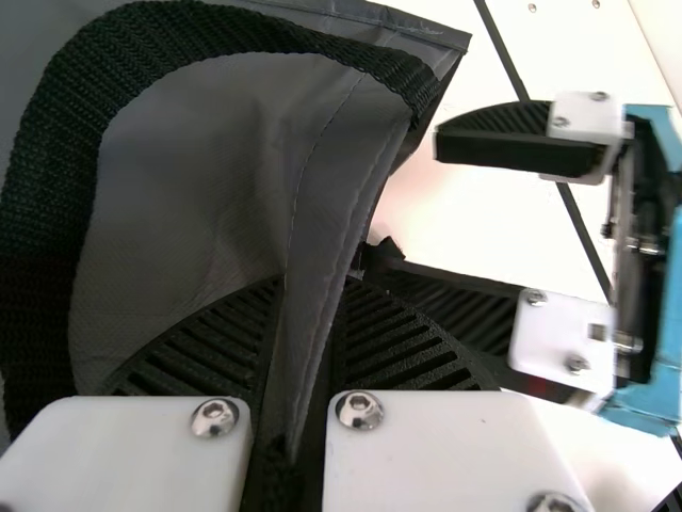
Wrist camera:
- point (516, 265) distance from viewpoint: 42.1 cm
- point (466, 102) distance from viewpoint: 44.1 cm
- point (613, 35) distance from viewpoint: 57.6 cm
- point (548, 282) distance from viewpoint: 43.3 cm
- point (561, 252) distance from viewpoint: 45.0 cm
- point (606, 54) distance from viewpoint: 56.1 cm
